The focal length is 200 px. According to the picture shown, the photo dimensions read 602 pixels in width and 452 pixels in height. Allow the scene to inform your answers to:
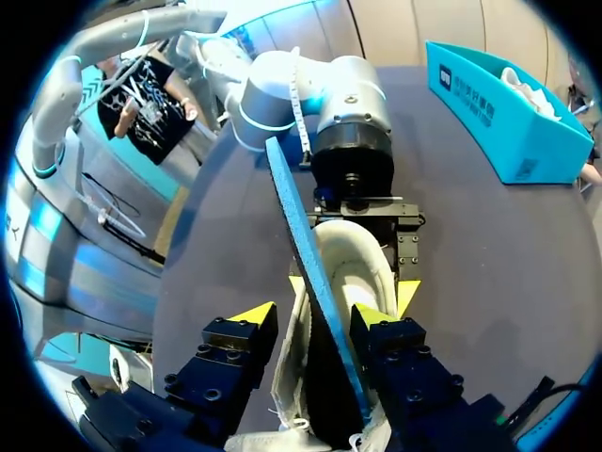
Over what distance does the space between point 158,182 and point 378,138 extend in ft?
8.251

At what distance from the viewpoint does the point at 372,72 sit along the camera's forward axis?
222 mm

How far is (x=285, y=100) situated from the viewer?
0.210 metres

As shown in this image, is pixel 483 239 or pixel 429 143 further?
pixel 429 143

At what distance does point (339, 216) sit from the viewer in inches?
7.63

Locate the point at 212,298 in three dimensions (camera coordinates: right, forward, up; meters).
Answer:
(-0.154, 0.258, -0.100)

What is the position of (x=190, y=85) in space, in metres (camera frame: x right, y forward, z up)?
(-1.462, 1.502, 1.725)

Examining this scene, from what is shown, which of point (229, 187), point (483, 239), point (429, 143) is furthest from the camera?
point (229, 187)

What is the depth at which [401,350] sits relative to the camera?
6.7 centimetres

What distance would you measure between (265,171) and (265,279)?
0.666 ft

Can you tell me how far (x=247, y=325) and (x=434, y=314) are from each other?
0.185 m

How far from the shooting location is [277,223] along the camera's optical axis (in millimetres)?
284

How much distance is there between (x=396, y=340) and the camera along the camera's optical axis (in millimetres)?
70

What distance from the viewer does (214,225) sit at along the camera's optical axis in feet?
1.075

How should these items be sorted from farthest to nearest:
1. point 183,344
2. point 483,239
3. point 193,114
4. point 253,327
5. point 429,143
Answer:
1. point 193,114
2. point 429,143
3. point 183,344
4. point 483,239
5. point 253,327

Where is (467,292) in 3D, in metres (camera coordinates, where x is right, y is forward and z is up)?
(0.169, 0.164, -0.067)

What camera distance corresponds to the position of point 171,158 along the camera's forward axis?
85.0cm

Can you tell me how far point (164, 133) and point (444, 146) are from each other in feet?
4.050

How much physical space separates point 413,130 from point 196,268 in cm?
46.0

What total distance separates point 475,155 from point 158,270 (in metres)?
1.021

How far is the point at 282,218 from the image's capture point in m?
0.286

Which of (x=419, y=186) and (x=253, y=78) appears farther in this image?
(x=419, y=186)

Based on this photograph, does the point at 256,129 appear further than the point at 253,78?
Yes
